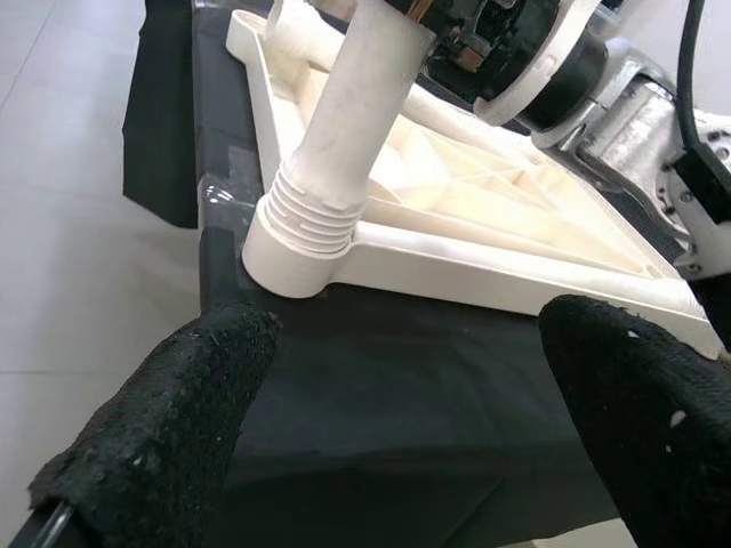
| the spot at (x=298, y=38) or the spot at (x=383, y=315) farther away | the spot at (x=298, y=38) |
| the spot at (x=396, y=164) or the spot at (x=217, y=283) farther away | the spot at (x=396, y=164) |
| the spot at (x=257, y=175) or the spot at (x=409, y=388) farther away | the spot at (x=257, y=175) |
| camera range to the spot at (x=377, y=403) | 25.9 cm |
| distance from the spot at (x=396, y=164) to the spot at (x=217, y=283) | 26.0 cm |
